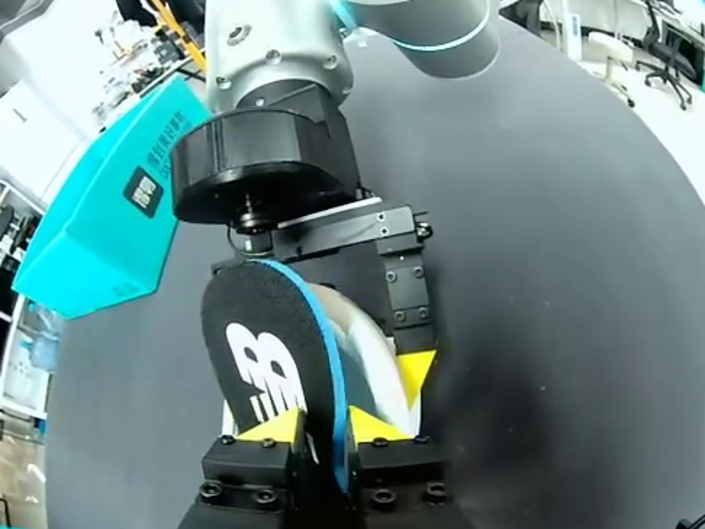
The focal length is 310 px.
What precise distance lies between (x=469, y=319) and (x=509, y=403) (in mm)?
63

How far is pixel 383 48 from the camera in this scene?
491mm

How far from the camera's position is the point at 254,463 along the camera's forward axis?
6.5cm

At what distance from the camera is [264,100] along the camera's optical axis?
0.147 meters

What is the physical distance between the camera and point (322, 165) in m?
0.115

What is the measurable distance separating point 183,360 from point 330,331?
8.66 inches

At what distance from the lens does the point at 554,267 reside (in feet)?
0.637

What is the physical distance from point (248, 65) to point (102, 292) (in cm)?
34.4

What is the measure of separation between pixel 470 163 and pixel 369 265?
0.474 ft

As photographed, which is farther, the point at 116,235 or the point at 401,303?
the point at 116,235

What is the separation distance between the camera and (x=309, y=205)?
0.144m

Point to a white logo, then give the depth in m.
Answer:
(257,357), 0.116 m

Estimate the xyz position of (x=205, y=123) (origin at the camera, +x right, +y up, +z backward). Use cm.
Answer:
(-5.2, 5.3, -9.5)

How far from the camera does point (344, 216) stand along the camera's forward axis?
150 millimetres

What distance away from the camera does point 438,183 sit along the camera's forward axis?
0.875ft

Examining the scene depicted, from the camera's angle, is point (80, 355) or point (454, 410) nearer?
point (454, 410)

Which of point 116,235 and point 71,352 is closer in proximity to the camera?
point 116,235

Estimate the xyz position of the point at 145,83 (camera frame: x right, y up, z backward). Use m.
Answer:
(-1.768, 1.688, -1.917)
